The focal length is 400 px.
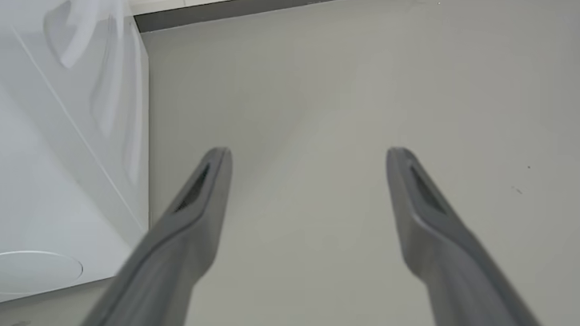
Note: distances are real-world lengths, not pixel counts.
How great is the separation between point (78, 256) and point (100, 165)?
111 mm

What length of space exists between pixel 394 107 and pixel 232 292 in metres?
0.42

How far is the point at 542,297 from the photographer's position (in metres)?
0.50

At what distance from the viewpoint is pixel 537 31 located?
0.84 meters

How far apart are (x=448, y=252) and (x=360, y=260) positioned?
0.48 meters

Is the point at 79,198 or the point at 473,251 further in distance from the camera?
the point at 79,198

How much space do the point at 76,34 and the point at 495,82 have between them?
0.70 meters

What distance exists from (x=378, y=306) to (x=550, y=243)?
0.26 m

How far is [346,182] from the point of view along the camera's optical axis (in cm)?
62.1

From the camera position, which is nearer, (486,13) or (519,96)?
(519,96)

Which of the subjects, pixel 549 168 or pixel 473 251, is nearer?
pixel 473 251

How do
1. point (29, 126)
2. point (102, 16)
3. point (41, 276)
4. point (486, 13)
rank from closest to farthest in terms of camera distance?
point (29, 126)
point (41, 276)
point (102, 16)
point (486, 13)

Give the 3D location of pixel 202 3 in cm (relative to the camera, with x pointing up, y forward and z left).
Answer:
(36.7, 89.2, 20.3)

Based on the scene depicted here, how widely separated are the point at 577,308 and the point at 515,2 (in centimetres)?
73.5

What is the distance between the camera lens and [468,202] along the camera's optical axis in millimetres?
586

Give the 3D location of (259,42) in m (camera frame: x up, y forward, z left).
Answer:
(0.268, 0.863, 0.069)

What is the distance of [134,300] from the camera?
0.226 ft

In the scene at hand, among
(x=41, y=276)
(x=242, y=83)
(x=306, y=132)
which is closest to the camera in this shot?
(x=41, y=276)

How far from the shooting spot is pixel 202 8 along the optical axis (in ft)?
2.99

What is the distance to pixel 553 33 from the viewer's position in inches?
32.88

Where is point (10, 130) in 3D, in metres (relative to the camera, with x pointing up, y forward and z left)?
(0.024, 0.296, 0.209)

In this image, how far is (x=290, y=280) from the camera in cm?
53.0

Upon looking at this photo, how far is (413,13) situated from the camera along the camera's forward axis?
905mm
